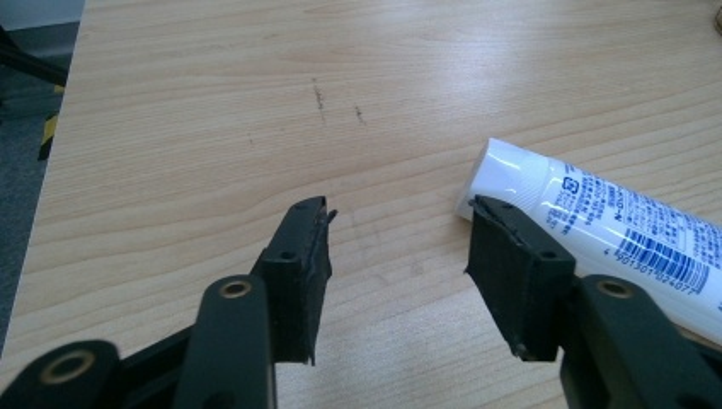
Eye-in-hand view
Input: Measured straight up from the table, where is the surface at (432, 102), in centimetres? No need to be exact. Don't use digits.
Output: Zero centimetres.
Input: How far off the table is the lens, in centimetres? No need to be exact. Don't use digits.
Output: Fifteen centimetres.
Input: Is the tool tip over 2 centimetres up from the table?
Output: Yes.
